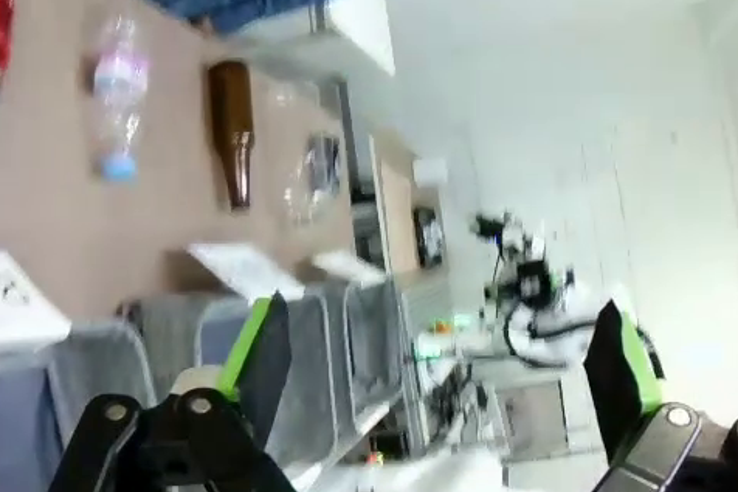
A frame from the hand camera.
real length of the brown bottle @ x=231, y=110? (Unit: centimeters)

About 19.3 cm.

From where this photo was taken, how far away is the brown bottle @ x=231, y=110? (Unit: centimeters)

About 69.6 cm.

